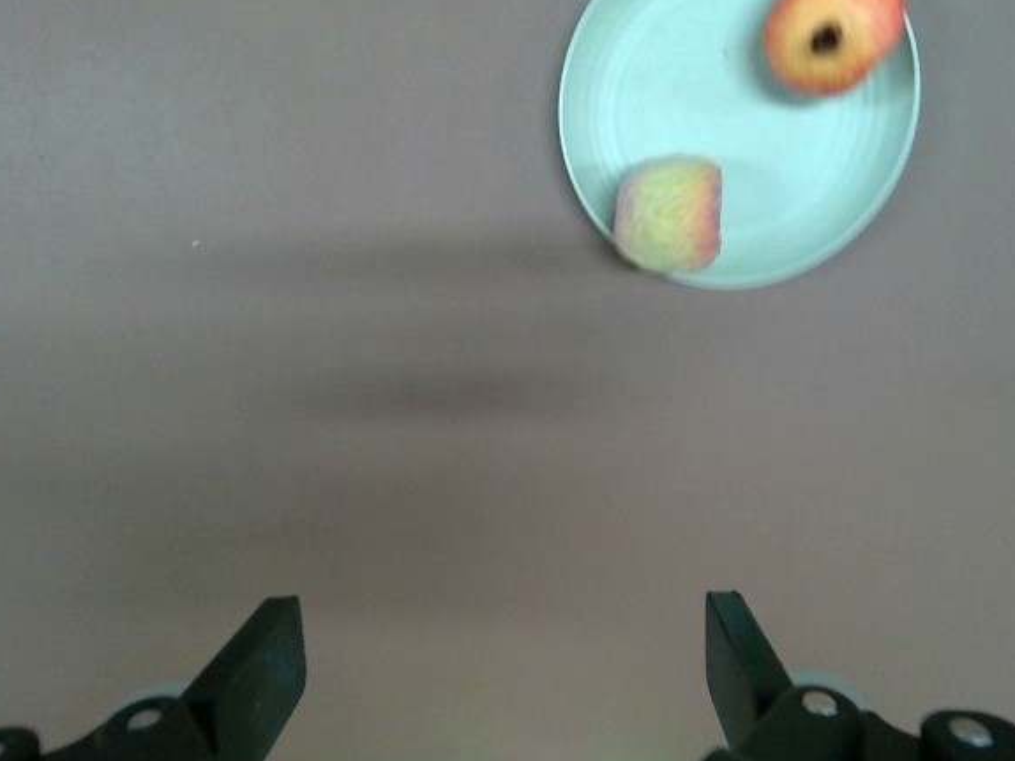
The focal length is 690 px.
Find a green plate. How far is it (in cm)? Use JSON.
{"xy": [664, 75], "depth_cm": 44.8}
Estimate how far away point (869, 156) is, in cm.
44.6
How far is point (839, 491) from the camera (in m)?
0.520
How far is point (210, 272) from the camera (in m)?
0.513
